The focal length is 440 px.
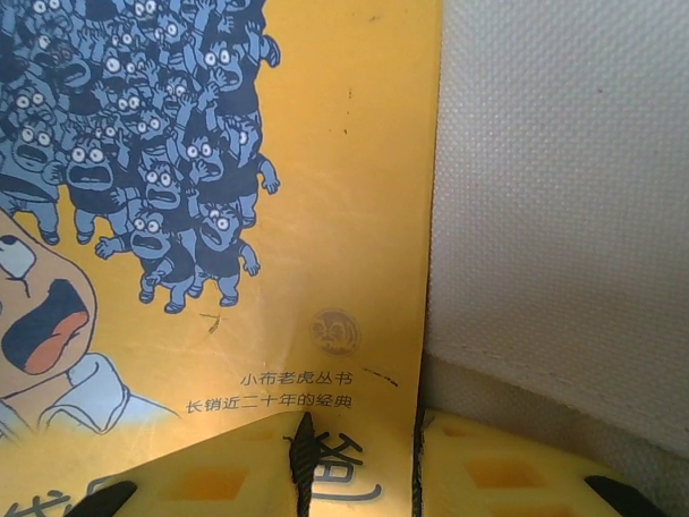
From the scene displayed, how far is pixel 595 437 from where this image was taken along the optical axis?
7.3 centimetres

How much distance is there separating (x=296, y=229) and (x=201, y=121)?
30mm

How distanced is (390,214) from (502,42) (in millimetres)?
35

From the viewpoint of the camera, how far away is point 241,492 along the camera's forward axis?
0.201 feet

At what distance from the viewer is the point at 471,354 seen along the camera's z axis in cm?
8.5

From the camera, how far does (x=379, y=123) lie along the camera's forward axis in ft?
0.274

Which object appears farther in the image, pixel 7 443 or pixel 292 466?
pixel 7 443

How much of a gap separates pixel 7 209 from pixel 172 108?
51mm

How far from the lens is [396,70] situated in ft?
0.265

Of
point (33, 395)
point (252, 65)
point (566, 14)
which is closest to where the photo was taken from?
point (566, 14)

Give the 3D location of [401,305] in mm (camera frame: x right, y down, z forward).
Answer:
(11, 9, 87)

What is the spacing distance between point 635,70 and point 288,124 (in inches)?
2.31

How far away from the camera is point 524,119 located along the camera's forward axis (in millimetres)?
73

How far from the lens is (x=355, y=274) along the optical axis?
8.8 cm

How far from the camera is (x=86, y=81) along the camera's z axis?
0.318 ft

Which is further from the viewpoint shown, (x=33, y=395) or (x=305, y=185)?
(x=33, y=395)

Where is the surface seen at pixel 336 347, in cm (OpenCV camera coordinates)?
(-0.2, 1.8, 9.0)

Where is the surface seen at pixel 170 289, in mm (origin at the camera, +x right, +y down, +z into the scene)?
(-39, 7, 99)

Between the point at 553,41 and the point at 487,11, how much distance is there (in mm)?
12

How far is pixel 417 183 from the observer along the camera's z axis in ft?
0.274

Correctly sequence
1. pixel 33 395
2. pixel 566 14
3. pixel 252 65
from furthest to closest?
1. pixel 33 395
2. pixel 252 65
3. pixel 566 14

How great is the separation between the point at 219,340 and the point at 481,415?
57 millimetres
